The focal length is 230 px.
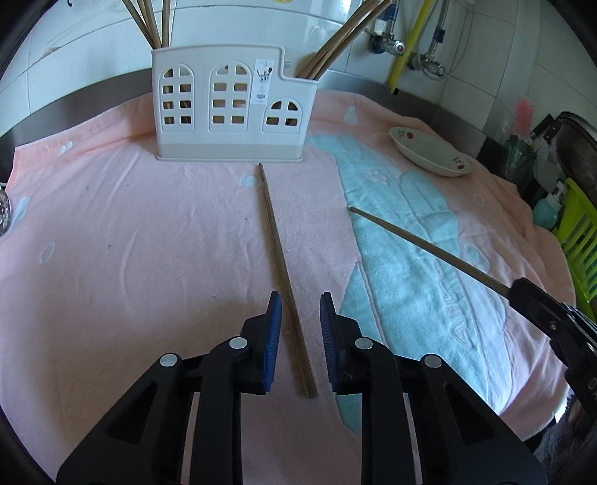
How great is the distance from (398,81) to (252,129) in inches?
16.12

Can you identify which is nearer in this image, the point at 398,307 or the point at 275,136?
the point at 398,307

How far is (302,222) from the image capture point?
202 mm

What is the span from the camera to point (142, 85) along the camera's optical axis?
0.771 ft

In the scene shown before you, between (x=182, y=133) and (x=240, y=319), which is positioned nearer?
(x=240, y=319)

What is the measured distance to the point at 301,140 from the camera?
0.264 meters

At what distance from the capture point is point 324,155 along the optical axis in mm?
310

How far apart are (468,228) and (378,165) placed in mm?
166

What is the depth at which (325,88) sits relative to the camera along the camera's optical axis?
359mm

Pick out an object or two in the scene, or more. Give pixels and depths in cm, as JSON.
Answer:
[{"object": "fluffy pink cloth towel", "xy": [131, 243], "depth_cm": 15.0}, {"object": "white holder", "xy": [228, 108], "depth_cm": 21.0}]

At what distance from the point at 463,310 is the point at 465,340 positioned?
0.032 metres

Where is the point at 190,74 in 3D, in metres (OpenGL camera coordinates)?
(-0.114, 0.172, -0.171)

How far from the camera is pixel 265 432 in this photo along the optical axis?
8.8 centimetres

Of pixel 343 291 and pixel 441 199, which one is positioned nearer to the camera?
pixel 343 291

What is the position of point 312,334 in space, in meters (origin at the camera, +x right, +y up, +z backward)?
(0.007, -0.057, -0.134)

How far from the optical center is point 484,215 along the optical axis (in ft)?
0.968

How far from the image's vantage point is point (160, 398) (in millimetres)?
46

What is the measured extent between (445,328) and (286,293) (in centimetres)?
13.1
